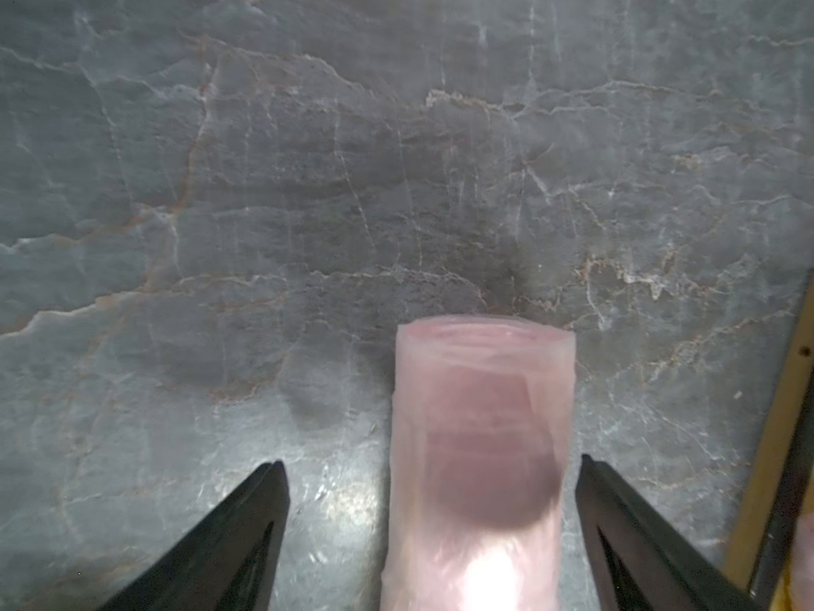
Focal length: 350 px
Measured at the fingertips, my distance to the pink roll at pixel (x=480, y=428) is 24 mm.
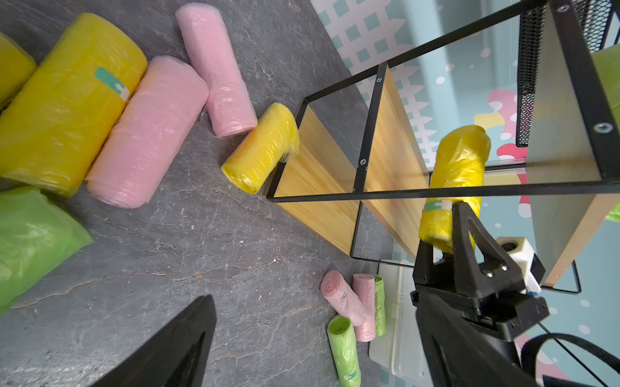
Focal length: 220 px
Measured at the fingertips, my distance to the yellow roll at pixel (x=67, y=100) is 222 mm.
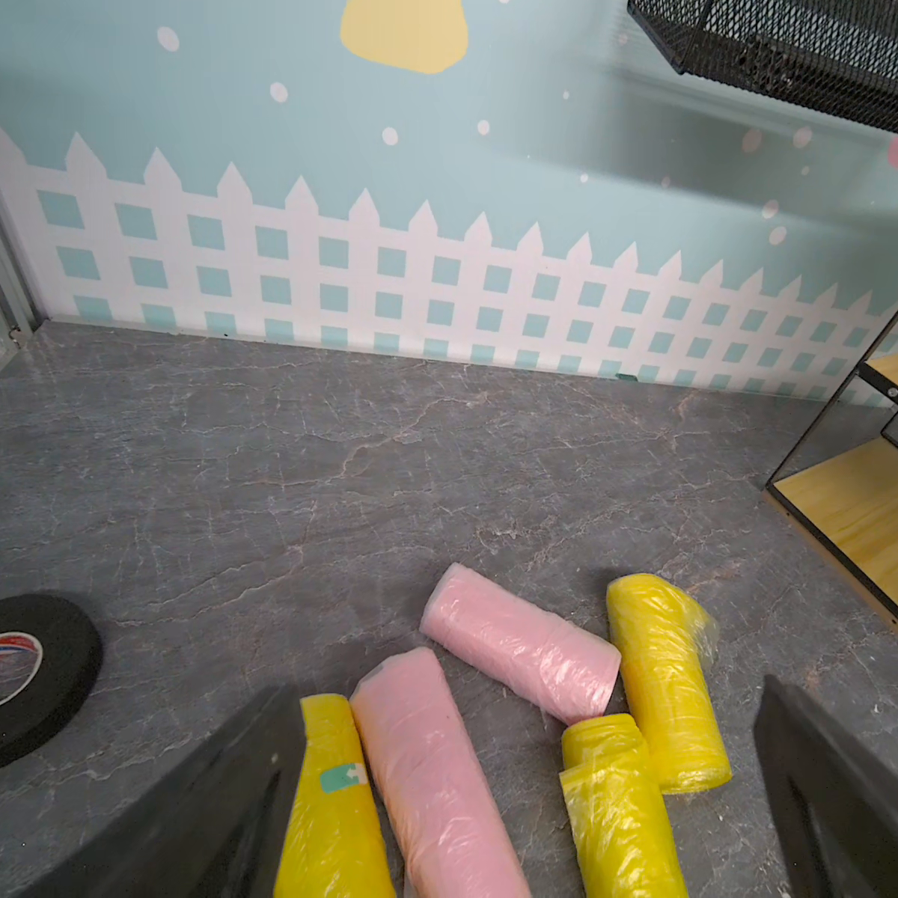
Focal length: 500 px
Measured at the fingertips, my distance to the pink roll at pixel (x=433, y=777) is 213 mm.
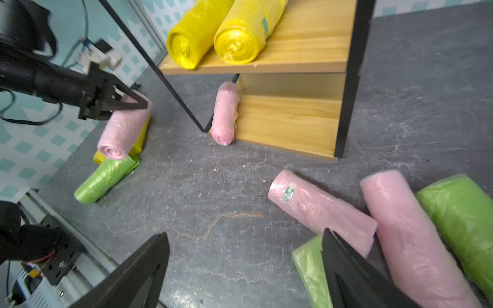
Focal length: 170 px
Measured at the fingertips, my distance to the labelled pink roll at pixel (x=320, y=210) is 158 mm.
